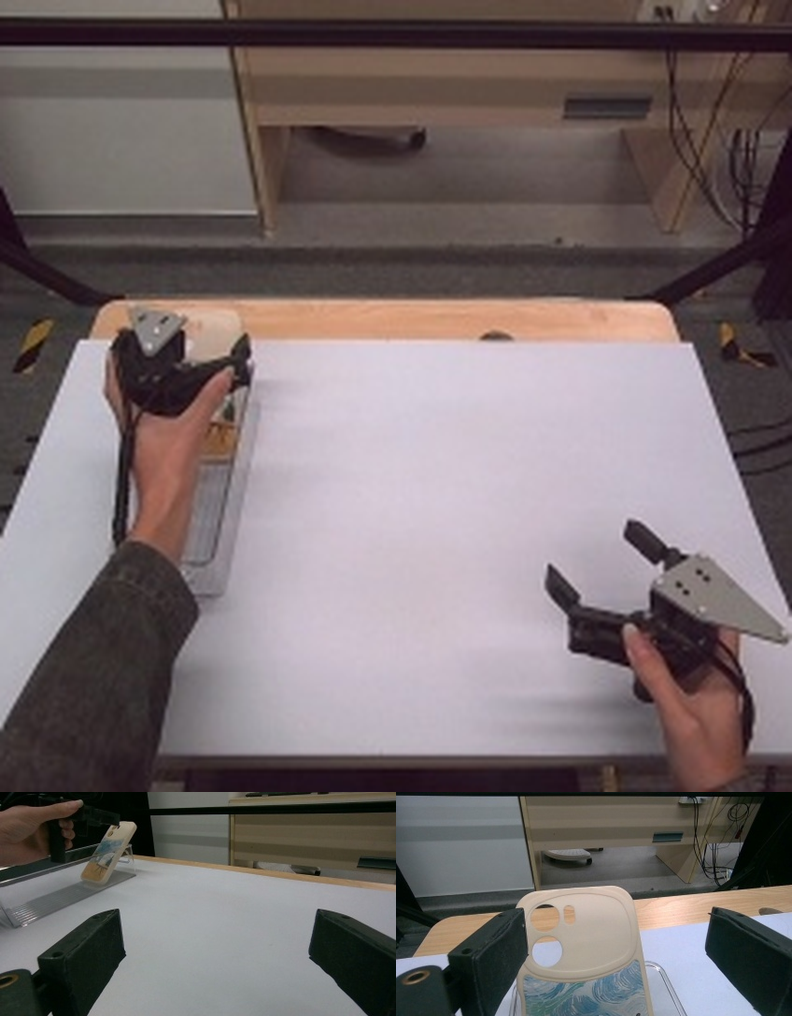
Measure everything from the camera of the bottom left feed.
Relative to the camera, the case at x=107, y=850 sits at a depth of 454 millimetres.
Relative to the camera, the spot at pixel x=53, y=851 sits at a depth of 368 millimetres.
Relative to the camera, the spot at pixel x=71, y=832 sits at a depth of 366 millimetres.
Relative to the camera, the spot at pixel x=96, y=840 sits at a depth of 1285 millimetres.
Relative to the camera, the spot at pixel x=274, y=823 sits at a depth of 1324 millimetres.
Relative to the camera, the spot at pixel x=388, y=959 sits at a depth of 61 millimetres.
